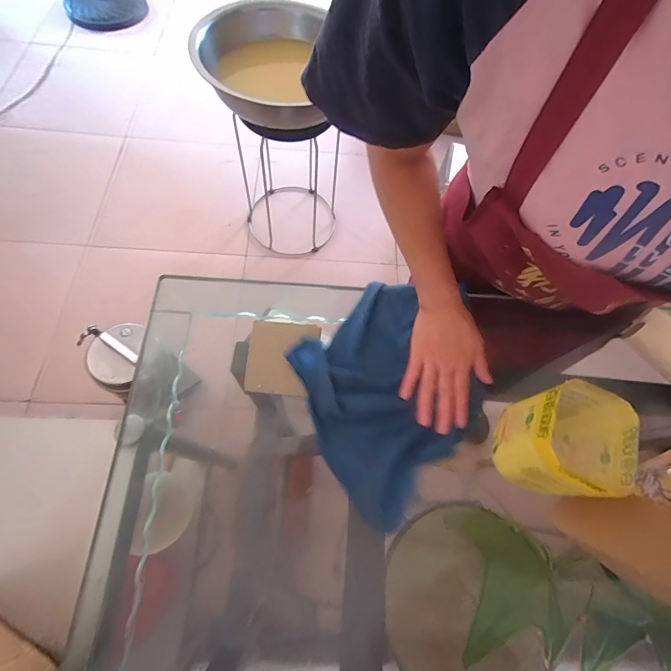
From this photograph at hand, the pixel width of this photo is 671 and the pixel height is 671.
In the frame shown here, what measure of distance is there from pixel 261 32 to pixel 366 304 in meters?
0.96

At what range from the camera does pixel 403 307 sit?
0.51 m

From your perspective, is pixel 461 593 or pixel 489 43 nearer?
pixel 489 43

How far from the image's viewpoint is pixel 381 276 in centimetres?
139.6

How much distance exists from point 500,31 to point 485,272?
1.204 ft

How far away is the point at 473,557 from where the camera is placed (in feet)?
1.92

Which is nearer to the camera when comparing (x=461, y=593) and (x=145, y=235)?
(x=461, y=593)

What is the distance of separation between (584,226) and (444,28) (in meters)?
0.14

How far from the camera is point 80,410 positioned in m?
1.09

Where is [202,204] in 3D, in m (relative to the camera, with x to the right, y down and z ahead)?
(-0.525, -0.516, 1.404)

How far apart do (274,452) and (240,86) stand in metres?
1.06

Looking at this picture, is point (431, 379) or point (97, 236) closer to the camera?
point (431, 379)

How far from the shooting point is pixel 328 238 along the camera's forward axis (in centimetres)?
140.5

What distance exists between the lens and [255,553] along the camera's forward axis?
862 millimetres

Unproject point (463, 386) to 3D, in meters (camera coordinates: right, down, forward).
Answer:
(0.164, 0.066, 0.457)

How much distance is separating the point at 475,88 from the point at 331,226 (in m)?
1.26

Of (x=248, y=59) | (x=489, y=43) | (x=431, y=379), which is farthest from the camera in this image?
(x=248, y=59)

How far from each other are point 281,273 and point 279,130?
520 mm

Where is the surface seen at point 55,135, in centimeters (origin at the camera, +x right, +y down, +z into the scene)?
(-113.8, -81.2, 144.8)

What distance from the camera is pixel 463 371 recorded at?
18.13 inches

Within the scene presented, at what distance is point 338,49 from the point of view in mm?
231

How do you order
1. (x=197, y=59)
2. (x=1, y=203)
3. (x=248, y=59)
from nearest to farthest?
(x=197, y=59), (x=248, y=59), (x=1, y=203)

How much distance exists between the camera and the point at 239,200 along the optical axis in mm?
1417
